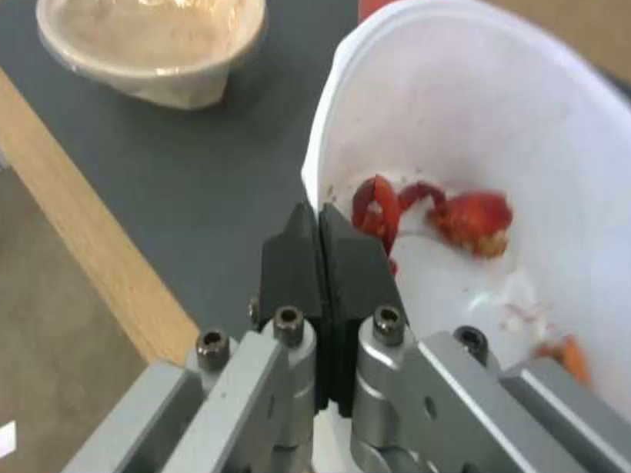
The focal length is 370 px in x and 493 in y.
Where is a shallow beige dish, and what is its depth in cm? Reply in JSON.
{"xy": [153, 24], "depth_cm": 38.1}
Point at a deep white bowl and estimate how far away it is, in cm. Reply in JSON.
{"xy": [529, 148], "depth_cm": 20.9}
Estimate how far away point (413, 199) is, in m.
0.237
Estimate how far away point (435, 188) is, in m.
0.237
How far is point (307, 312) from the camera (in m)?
0.094
